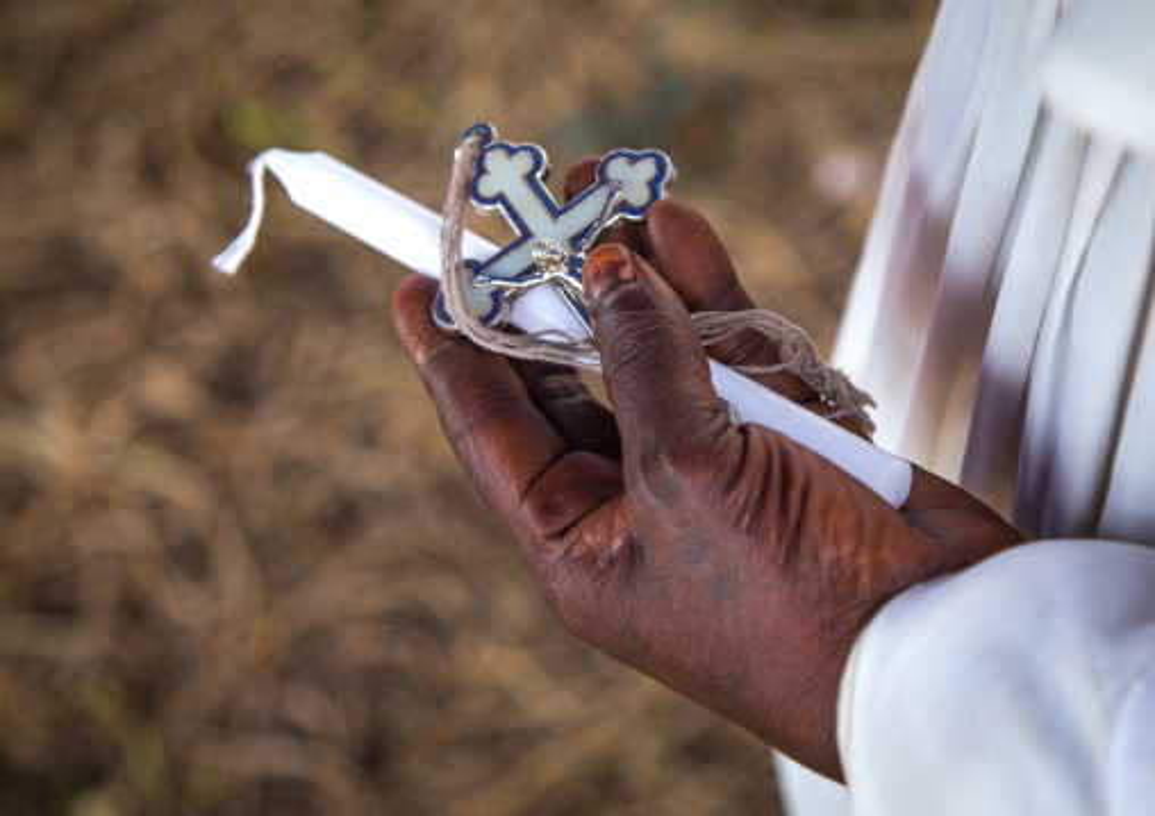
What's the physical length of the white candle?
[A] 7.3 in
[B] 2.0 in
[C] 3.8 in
[A] 7.3 in
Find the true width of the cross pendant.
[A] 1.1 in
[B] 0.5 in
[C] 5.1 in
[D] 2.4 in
[D] 2.4 in
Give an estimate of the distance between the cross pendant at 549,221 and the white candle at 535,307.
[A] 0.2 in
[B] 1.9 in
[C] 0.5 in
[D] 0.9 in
[D] 0.9 in
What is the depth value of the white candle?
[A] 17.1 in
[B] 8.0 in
[A] 17.1 in
